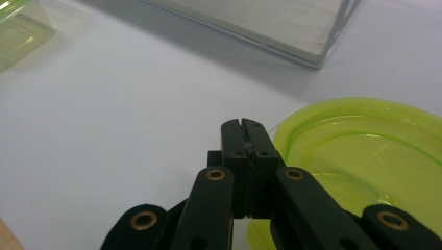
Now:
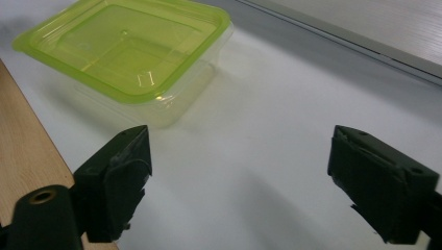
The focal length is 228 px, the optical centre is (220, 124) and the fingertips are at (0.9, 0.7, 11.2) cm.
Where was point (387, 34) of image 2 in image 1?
[264, 25]
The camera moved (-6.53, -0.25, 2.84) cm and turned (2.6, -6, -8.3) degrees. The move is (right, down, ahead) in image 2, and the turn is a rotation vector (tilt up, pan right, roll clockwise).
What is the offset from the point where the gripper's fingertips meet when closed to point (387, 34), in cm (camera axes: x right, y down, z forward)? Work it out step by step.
Same point in image 1: (264, 25)
Lens distortion: small
With the camera's turn undone = (264, 25) rotated by (-2.6, 6, 8.3) degrees = (302, 44)
Shift in x = 302 - 387 = -85 px
Pixels from centre = 302 - 220 = 82 px
Depth = (focal length · move right - pixels from centre · move ahead) / shift = (228 · (-6.53) - 82 · 2.84) / (-85) = (-1488.84 - 232.88) / (-85) = -1721.72 / (-85) = 20.3 cm
Right of the camera ≈ 15.1 cm
Down from the camera ≈ -8.1 cm
From the fingertips = (right, down, depth) - fingertips = (15.1, -8.1, 20.3) - (0.9, 0.7, 11.2) = (14.2, -8.8, 9.1) cm
If I closed now, would that point be between the fingertips? no
